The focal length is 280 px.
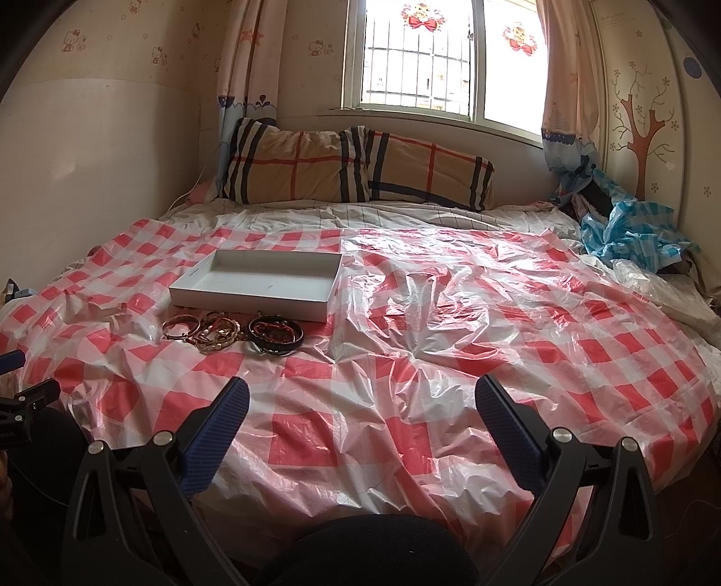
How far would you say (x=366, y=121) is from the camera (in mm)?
1088

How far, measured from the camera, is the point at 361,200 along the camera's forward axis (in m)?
1.080

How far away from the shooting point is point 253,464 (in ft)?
0.581

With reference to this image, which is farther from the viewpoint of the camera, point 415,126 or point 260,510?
point 415,126

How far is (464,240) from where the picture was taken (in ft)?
2.449

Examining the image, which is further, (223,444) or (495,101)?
(495,101)

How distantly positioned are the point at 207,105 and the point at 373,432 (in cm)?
163.4

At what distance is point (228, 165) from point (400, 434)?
1.242 metres

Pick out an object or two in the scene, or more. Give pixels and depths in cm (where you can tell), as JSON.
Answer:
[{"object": "window", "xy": [415, 59]}, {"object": "box", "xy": [256, 283], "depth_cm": 49.3}]

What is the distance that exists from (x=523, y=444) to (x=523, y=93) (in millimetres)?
1764

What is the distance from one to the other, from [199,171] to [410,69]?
127.6 cm

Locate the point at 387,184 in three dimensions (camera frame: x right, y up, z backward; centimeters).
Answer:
(10.6, 49.3, -108.0)

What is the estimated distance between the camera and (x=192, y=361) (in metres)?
0.287

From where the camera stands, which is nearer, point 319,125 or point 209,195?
point 209,195

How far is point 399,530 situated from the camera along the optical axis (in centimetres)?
12.5

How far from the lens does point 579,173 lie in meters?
1.004

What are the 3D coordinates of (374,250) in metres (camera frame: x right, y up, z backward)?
(0.030, 0.130, -0.685)

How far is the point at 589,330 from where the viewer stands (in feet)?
1.184
